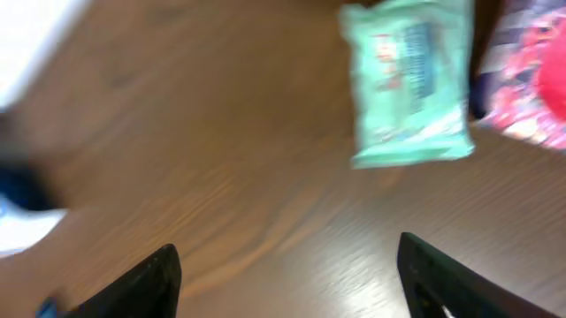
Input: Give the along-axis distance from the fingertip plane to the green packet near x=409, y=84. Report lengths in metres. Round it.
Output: 0.14 metres ahead.
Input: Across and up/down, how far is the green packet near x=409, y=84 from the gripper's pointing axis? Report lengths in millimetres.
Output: Shift 91 millimetres right and 34 millimetres up.
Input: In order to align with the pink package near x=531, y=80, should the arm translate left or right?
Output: Going by the photo, right.
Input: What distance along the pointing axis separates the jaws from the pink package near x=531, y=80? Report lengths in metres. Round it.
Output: About 0.09 metres, forward only.
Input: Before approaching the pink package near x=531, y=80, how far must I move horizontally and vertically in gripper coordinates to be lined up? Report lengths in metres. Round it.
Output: Go 0.14 metres right and 0.05 metres up.
